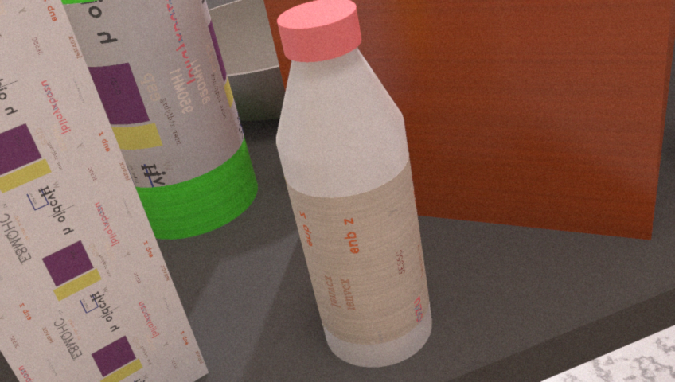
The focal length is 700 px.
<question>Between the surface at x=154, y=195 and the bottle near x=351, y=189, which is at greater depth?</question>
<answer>The surface at x=154, y=195.</answer>
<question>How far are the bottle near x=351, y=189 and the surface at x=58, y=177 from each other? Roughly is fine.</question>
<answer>11 cm.</answer>
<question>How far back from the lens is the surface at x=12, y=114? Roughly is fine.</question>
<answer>25 cm.</answer>
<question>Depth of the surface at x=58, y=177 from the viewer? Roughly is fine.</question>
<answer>26 cm.</answer>
